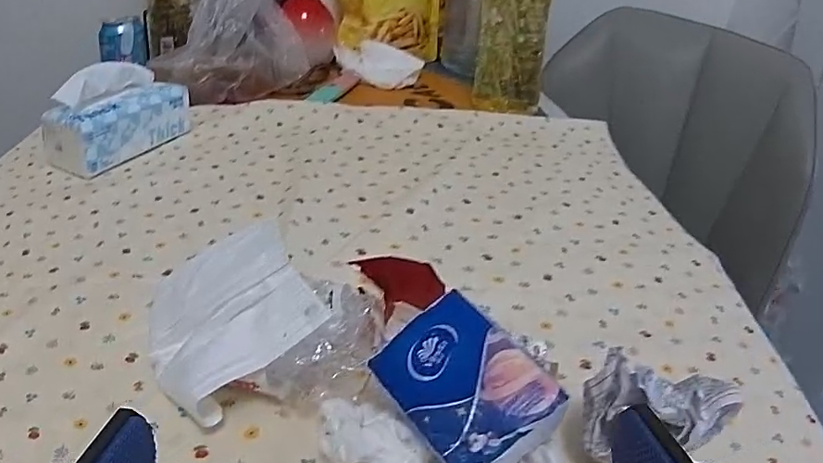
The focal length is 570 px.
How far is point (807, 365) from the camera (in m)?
1.007
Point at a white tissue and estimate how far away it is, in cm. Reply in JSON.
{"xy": [100, 79], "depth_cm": 50.1}
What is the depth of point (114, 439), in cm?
9.3
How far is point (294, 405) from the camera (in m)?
0.269
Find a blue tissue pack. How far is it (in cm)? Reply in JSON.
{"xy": [480, 401], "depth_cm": 21.3}
